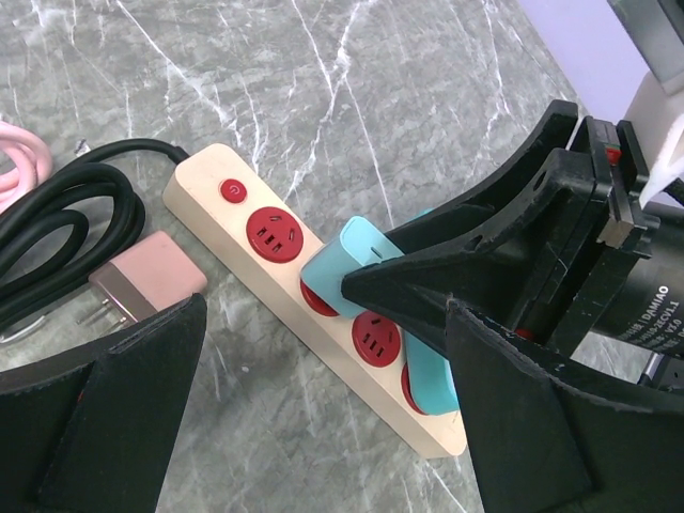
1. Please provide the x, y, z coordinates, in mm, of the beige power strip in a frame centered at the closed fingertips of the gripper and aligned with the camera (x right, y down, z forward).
(-70, -59, 90)
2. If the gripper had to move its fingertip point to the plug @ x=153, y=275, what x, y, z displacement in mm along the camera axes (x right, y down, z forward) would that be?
(-91, -9, 66)
